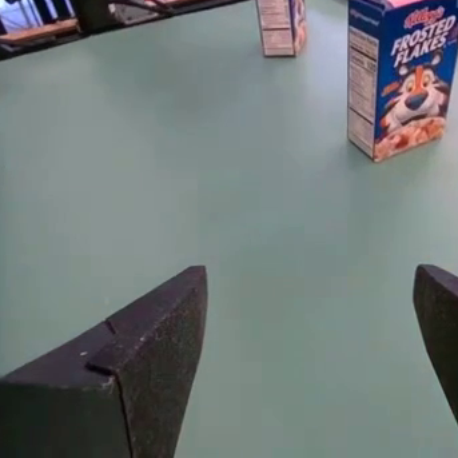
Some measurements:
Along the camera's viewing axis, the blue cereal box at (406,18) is 12 in out.
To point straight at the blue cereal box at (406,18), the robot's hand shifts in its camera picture up.
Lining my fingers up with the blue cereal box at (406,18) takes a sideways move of 3 in right.
